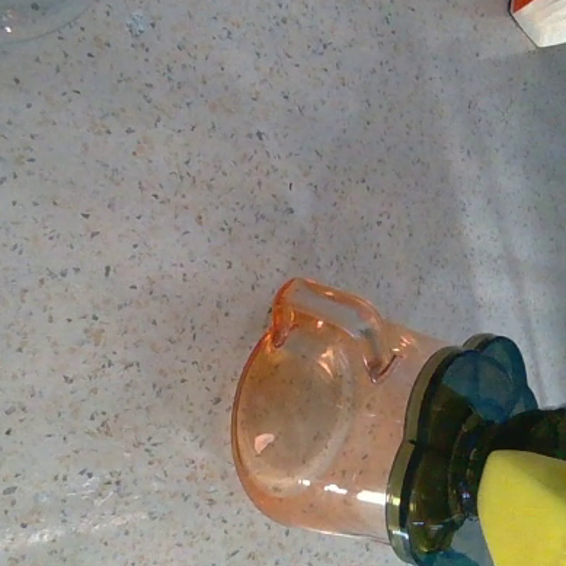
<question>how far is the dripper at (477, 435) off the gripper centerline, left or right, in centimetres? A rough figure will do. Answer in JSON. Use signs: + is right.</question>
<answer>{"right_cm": 9}</answer>
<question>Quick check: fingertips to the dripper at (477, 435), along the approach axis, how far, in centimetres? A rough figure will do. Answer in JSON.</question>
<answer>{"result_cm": 8}</answer>
